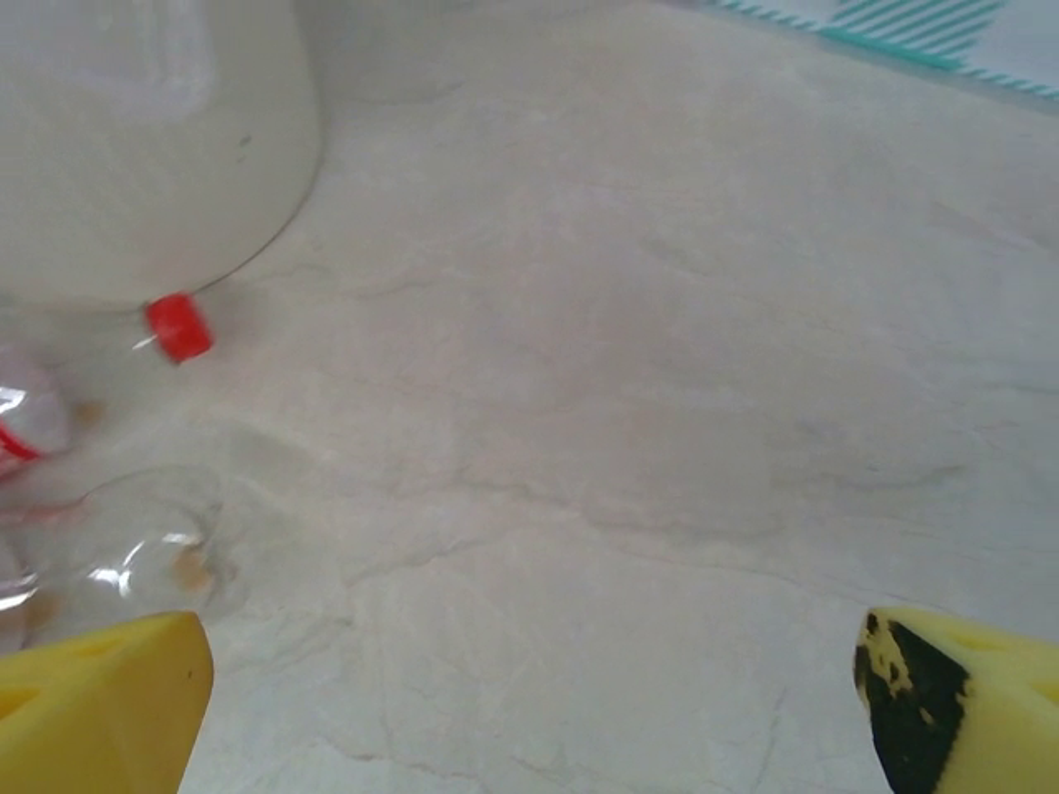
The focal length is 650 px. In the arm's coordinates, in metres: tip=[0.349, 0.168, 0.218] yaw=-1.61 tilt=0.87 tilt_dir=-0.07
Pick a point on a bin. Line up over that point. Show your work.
Bin: at (151, 133)
Spot straight below the gripper: (517, 670)
Offset right in the image ≈ -0.142 m
Offset up in the image ≈ 0.192 m
Image right, in the arm's axes = (cos(yaw), sin(yaw)) = (cos(-1.61), sin(-1.61)) = (-0.039, -0.999)
Image up, in the arm's axes = (-sin(yaw), cos(yaw)) = (0.999, -0.039)
Move = offset right × image right + offset up × image up = -0.142 × (-0.039, -0.999) + 0.192 × (0.999, -0.039) = (0.197, 0.134) m
New position = tip + move = (0.349, 0.168) + (0.197, 0.134) = (0.546, 0.302) m
Distance to move = √(0.197² + 0.134²) = 0.238 m
Lined up already (within 0.02 m)? 0.238 ≥ 0.02, so no
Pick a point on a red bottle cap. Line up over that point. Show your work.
Red bottle cap: at (179, 326)
Spot straight below the gripper: (517, 670)
Offset right in the image ≈ -0.152 m
Offset up in the image ≈ 0.144 m
Image right, in the arm's axes = (cos(yaw), sin(yaw)) = (cos(-1.61), sin(-1.61)) = (-0.039, -0.999)
Image up, in the arm's axes = (-sin(yaw), cos(yaw)) = (0.999, -0.039)
Move = offset right × image right + offset up × image up = -0.152 × (-0.039, -0.999) + 0.144 × (0.999, -0.039) = (0.150, 0.146) m
New position = tip + move = (0.349, 0.168) + (0.150, 0.146) = (0.499, 0.314) m
Distance to move = √(0.150² + 0.146²) = 0.209 m
Lined up already (within 0.02 m)? 0.209 ≥ 0.02, so no
